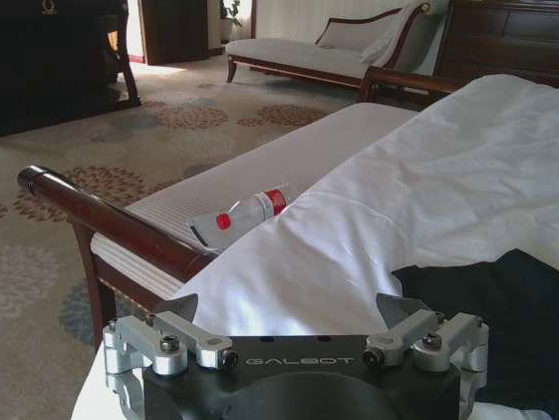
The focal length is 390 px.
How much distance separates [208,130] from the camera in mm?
2640

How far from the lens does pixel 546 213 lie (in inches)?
23.24

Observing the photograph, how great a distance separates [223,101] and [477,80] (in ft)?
7.29

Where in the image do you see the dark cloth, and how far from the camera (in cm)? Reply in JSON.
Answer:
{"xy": [514, 316], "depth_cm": 40.9}

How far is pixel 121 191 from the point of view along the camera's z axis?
184.4 cm

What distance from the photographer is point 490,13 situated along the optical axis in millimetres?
2747

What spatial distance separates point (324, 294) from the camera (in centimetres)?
40.7

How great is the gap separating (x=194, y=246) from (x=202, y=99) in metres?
2.95

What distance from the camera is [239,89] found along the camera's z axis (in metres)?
3.64

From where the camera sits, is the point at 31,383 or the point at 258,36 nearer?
the point at 31,383

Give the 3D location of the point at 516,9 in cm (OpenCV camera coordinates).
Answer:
(158.3, -133.9, 266.5)

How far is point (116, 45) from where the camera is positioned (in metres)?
2.97

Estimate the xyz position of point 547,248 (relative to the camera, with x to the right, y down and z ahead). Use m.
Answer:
(0.344, 0.050, 0.512)

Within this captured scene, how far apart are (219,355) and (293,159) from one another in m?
1.09

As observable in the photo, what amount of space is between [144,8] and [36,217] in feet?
10.75

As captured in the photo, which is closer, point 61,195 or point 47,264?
point 61,195

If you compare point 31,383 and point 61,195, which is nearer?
point 61,195

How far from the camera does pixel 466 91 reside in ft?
4.16
